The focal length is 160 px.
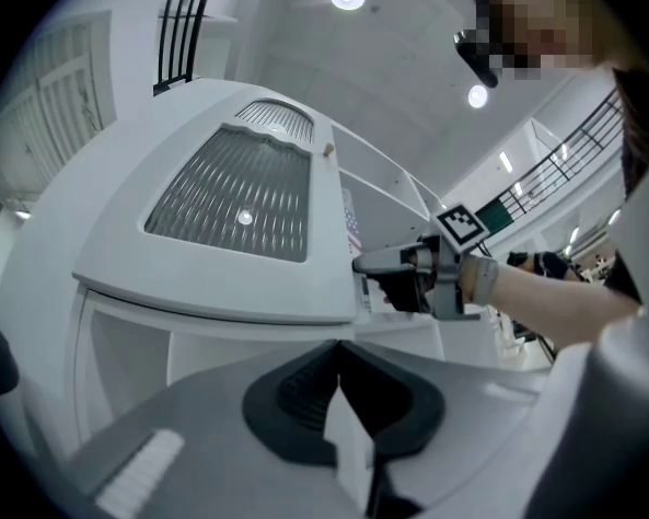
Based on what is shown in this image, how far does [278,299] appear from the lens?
0.155m

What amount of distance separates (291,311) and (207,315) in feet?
0.256

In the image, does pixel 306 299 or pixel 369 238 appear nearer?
pixel 306 299

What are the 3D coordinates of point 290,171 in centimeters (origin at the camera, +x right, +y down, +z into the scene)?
(-5.9, -15.1, 26.2)

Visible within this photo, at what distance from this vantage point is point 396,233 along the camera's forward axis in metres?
0.575

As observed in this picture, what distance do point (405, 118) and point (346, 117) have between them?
1.373 m

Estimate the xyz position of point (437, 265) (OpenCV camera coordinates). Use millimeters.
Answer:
(147, 8, 188)

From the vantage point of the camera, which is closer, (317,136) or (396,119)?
(317,136)

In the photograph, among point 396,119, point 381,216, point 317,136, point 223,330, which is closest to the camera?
point 223,330

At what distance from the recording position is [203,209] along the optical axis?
0.535ft

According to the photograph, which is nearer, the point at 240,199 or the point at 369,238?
the point at 240,199

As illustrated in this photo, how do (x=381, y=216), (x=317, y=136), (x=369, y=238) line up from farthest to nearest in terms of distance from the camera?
(x=369, y=238) > (x=381, y=216) > (x=317, y=136)

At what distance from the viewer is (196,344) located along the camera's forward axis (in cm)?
24.7

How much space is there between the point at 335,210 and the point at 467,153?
469.8 centimetres

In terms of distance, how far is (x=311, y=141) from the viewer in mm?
345

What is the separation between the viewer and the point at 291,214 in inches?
8.68

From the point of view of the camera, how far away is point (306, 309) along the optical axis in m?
0.163

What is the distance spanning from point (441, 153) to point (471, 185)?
132.4 cm

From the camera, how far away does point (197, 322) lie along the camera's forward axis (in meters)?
0.123

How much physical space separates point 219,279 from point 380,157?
2.470 feet

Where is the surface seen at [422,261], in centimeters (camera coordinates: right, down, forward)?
(12.7, 0.2, 19.3)

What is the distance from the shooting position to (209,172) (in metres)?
0.187

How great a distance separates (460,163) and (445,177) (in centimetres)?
54.7
